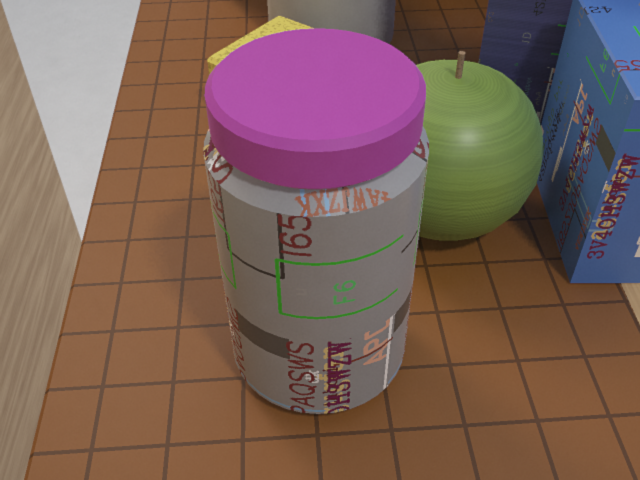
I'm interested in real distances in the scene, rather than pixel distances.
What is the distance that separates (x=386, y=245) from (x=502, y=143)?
9.1 cm

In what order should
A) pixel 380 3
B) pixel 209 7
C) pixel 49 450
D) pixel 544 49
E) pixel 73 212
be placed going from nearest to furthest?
pixel 49 450 < pixel 544 49 < pixel 380 3 < pixel 209 7 < pixel 73 212

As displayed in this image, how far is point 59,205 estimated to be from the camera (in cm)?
103.9

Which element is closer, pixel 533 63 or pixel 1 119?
pixel 533 63

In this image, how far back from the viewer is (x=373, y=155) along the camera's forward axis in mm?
170

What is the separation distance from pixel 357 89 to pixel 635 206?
0.132 m

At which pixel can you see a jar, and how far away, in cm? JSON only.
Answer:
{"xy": [317, 211], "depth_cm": 17.6}

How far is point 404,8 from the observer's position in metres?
0.459

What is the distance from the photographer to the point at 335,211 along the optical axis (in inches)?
6.93

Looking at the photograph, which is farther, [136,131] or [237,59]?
[136,131]

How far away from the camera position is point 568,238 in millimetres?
287

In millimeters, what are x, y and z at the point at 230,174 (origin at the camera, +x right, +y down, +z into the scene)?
(-23, -17, 183)

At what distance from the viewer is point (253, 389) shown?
0.802ft

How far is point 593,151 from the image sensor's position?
26.0cm

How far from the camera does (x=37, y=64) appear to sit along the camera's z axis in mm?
2165

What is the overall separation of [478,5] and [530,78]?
0.160 meters

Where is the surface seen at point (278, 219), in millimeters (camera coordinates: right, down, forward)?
(-10, -5, 178)

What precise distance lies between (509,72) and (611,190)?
9.4 cm
